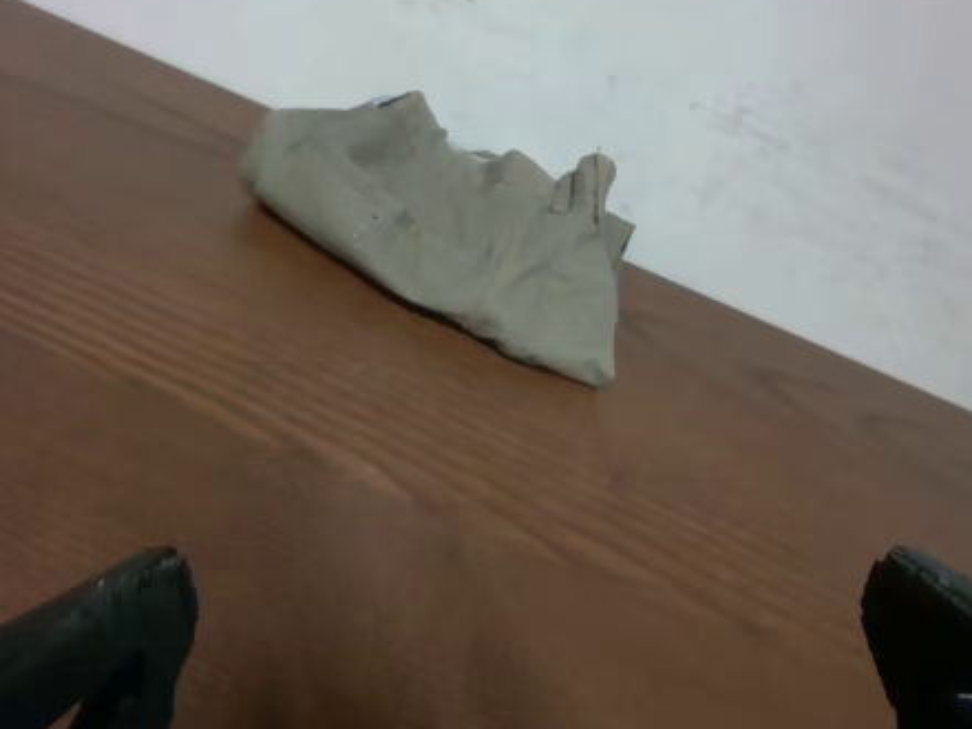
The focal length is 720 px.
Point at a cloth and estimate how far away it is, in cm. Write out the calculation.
Position in the image: (489, 239)
Edge pixels: (251, 148), (617, 277)
Size in the image = √((617 - 251)² + (277 - 148)²) = 388 px
Real size ≈ 25.0 cm
Depth = focal length × real size / size in the image = 720 × 25.0 / 388 = 46.4 cm
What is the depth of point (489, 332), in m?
0.437
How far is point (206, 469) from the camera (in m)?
0.298
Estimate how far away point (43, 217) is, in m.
0.388
